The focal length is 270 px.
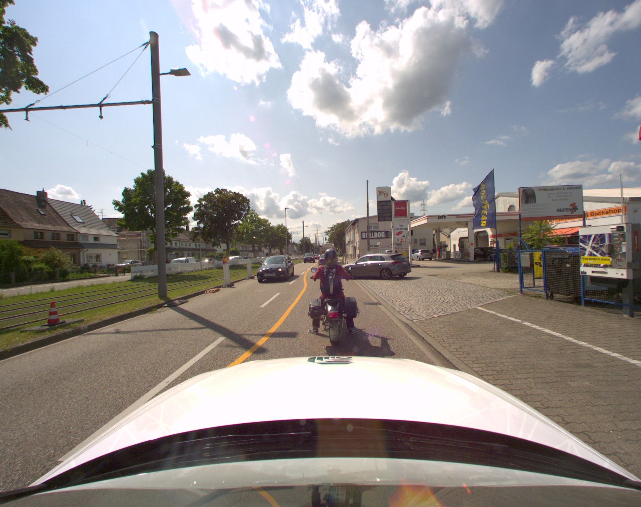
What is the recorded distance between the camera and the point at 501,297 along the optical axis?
776cm

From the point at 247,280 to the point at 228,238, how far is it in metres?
27.1

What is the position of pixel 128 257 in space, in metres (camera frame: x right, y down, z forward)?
(-34.01, 0.70, 48.96)

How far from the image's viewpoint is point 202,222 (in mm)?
42922

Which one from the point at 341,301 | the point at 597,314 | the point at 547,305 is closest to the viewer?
the point at 341,301

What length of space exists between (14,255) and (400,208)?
31209mm

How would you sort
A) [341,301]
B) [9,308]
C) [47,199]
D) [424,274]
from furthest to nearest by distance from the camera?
[47,199]
[424,274]
[9,308]
[341,301]

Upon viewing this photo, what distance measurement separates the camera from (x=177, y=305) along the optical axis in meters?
9.41

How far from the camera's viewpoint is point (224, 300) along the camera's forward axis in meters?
9.78

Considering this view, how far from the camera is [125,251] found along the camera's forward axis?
48.9 metres

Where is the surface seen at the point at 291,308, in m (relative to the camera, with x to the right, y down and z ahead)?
(-0.80, 1.55, 7.76)

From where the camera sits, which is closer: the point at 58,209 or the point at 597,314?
the point at 597,314

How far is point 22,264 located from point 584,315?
3224cm

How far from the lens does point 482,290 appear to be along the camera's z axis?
29.6 ft

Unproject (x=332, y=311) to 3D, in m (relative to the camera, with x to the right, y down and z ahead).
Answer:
(0.21, 0.95, 4.50)

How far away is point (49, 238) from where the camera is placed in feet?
110

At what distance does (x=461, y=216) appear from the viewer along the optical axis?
2798 centimetres

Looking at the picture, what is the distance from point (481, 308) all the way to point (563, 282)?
2233mm

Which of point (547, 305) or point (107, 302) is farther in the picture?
point (107, 302)

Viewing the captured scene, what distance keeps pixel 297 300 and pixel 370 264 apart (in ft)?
22.9

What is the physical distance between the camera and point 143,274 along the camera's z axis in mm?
22448

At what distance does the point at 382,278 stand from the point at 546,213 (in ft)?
26.1

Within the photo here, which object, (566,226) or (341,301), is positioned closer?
(341,301)
